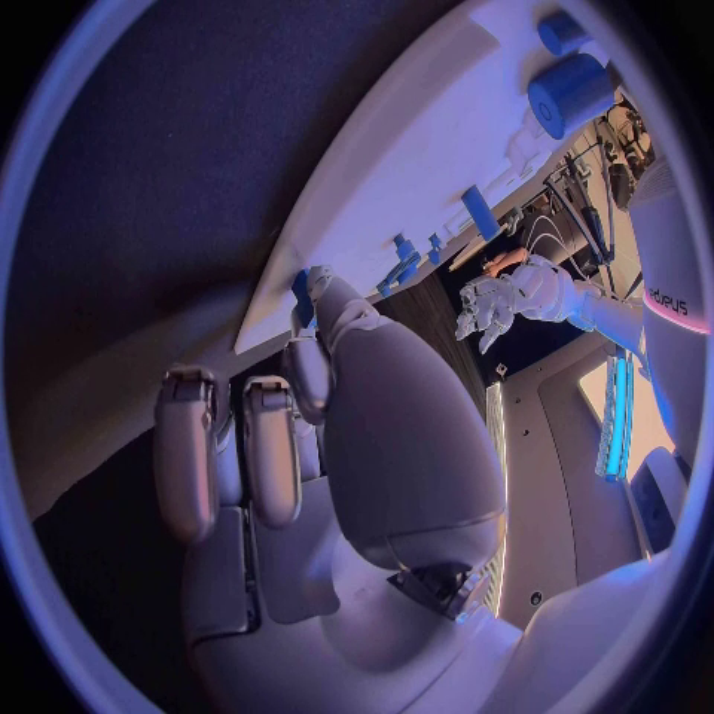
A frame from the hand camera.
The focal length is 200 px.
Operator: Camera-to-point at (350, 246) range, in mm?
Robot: 111 mm
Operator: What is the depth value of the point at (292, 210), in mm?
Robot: 77 mm
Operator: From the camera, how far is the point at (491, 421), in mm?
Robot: 2104 mm
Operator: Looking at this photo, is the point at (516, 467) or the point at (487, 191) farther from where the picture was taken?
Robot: The point at (516, 467)
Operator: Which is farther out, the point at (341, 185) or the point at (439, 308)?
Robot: The point at (439, 308)
